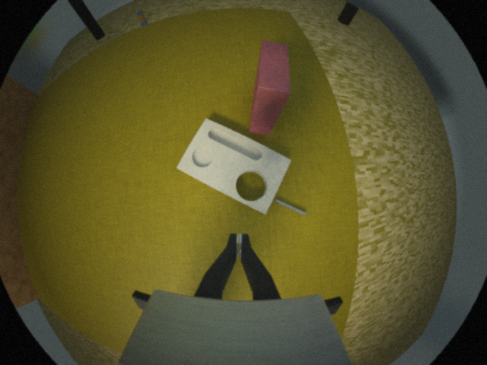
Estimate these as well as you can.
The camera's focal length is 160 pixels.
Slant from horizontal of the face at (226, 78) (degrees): 0 degrees
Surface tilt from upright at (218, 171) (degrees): 90 degrees
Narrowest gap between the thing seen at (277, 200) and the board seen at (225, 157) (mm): 7 mm
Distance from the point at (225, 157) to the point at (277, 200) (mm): 104 mm
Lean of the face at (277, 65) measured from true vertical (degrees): 90 degrees
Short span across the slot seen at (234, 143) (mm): 19 mm
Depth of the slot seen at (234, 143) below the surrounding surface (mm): 10 mm
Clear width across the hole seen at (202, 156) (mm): 34 mm
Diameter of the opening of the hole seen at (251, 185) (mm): 47 mm
